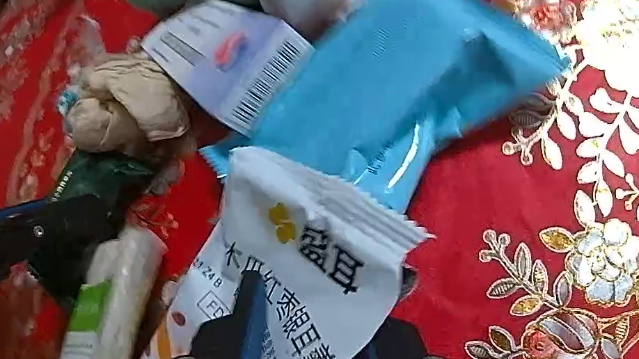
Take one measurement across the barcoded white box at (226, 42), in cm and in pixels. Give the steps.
True size ≈ 4.6 cm
Edge pixels: (188, 94), (251, 11)
Size in the image = √((251 - 188)² + (94 - 11)²) = 104 px
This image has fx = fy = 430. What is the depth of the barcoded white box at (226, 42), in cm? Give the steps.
Depth = focal length × true size / size in the image = 430 × 4.6 / 104 = 19.0 cm
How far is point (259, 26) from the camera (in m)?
0.171
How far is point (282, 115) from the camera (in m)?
0.156
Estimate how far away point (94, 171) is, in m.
0.193
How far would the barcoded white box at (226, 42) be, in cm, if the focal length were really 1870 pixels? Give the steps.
Depth = focal length × true size / size in the image = 1870 × 4.6 / 104 = 82.7 cm
